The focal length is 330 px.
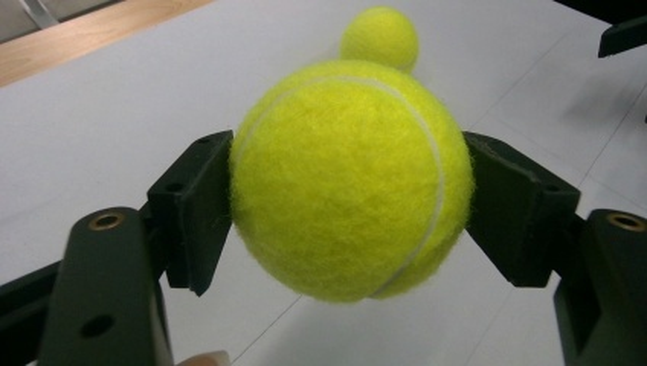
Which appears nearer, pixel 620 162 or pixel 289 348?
pixel 289 348

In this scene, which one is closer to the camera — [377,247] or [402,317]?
[377,247]

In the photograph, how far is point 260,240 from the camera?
90 millimetres

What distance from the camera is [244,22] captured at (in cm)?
34.7

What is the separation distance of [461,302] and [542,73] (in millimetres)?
269

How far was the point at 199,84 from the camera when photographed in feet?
0.953

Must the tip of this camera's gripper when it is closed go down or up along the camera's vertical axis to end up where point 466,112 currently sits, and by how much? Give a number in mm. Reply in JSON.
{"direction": "up", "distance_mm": 59}

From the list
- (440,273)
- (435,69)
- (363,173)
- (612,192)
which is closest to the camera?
(363,173)

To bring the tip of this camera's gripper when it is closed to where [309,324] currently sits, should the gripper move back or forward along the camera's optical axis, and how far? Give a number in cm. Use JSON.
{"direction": "forward", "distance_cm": 8.2}

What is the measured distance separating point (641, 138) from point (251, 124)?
36.8 centimetres

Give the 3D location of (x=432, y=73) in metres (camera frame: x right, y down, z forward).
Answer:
(0.106, -0.107, 0.322)

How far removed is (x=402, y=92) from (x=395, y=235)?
0.122ft

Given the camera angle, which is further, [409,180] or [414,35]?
[414,35]

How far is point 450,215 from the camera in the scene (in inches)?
3.39

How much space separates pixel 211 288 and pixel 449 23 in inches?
14.52

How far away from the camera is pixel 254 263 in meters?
0.206

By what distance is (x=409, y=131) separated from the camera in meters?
0.082

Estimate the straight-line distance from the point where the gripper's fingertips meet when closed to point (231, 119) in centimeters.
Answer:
18.7

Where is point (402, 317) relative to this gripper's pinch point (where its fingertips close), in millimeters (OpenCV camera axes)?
(42, 84, 88)

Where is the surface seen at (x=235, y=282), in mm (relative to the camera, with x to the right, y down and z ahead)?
(-53, 60, 198)

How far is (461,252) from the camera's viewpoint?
0.727 feet

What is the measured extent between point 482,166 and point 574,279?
36 mm

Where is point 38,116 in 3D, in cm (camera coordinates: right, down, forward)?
(-22.4, -5.3, 25.9)

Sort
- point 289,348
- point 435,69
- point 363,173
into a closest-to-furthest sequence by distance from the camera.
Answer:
point 363,173 → point 289,348 → point 435,69

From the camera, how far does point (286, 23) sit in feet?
1.150

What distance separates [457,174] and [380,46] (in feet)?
0.640

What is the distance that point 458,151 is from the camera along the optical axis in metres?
0.088
